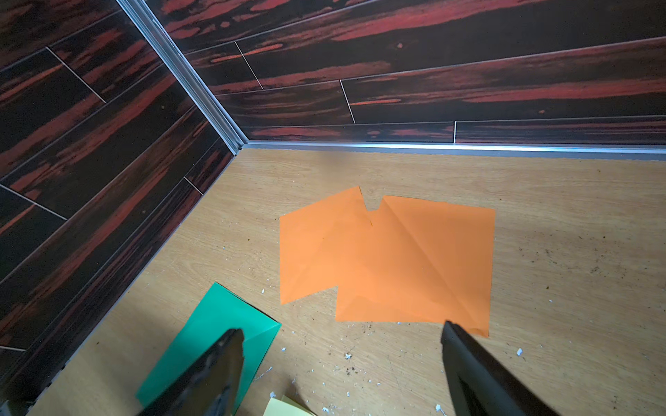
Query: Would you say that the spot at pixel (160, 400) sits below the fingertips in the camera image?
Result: Yes.
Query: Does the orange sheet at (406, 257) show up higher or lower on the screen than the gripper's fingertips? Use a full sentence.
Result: In the photo, the orange sheet at (406, 257) appears higher than the gripper's fingertips.
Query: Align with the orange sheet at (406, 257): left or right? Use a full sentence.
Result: To reach the orange sheet at (406, 257), the hand has to go right.
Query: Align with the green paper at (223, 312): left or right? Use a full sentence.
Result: To reach the green paper at (223, 312), the hand has to go left.
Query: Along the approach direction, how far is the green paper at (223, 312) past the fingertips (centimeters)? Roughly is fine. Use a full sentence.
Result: To be level with the green paper at (223, 312), the gripper must still advance 24 cm.
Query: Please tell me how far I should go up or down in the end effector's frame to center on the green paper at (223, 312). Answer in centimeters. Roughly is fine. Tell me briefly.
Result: The gripper should go 27 cm down.
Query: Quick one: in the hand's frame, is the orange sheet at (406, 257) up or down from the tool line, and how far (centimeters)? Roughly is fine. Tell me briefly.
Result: The gripper should go 15 cm down.
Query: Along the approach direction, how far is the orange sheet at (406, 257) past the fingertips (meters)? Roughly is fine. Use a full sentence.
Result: The forward offset of the orange sheet at (406, 257) from the gripper's fingertips along the gripper's axis is 0.24 m.
